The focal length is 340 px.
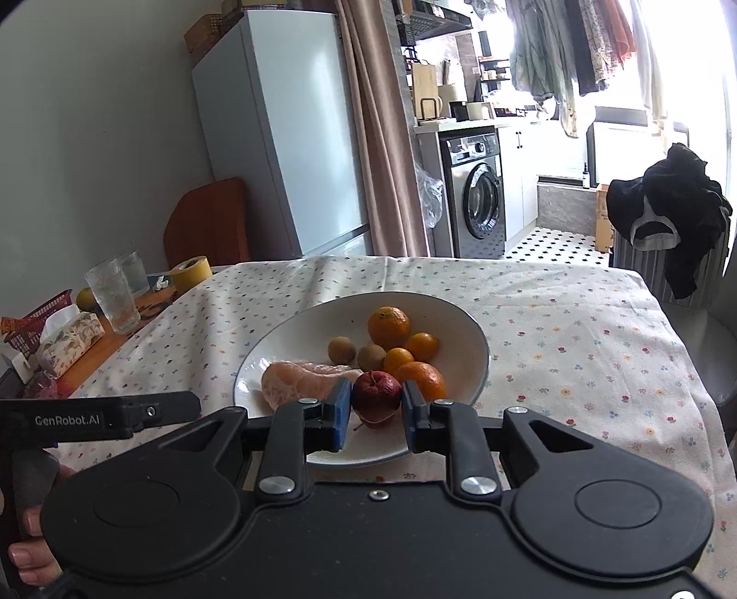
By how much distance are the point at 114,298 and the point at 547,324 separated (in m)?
0.63

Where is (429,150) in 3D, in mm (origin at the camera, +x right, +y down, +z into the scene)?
(240, -725, 1500)

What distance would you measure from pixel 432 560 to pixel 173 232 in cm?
144.4

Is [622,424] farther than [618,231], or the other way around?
[618,231]

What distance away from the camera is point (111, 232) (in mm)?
1006

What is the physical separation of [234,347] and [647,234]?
1.12m

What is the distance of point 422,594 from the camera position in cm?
3.3

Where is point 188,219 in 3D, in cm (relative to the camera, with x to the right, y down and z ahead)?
(-73.7, -32.9, 116.1)

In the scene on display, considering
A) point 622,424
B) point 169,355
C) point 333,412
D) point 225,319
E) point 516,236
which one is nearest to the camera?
point 333,412

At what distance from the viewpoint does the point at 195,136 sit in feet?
3.82

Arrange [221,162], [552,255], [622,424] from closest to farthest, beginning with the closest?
[622,424]
[221,162]
[552,255]

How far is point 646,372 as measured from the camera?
223 mm

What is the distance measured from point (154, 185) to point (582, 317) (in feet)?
4.73

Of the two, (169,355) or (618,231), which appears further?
(618,231)

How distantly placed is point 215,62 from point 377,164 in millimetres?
743

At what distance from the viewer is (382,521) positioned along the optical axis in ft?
0.16

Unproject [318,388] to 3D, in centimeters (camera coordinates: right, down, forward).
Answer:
(-4.4, 6.2, 24.3)

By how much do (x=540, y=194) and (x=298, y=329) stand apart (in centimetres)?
261.5

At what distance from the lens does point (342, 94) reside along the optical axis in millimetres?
1047

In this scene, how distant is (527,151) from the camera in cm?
215.9

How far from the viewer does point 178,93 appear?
1.04 m

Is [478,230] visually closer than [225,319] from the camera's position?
No

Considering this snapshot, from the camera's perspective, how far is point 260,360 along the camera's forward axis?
0.965 feet
